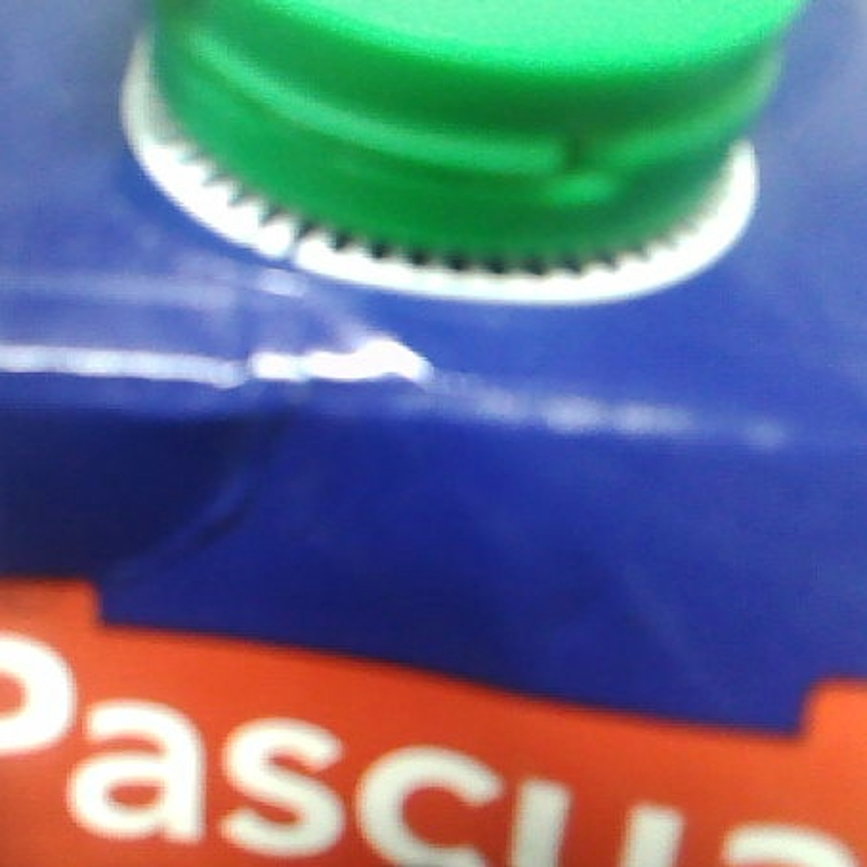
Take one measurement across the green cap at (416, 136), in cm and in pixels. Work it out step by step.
True span ≈ 2.2 cm
Endpoints: (184, 136), (741, 136)
Span in the image = 741 − 184 = 557 px
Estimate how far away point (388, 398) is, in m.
0.032
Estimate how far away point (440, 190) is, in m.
0.035
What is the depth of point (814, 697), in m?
0.034
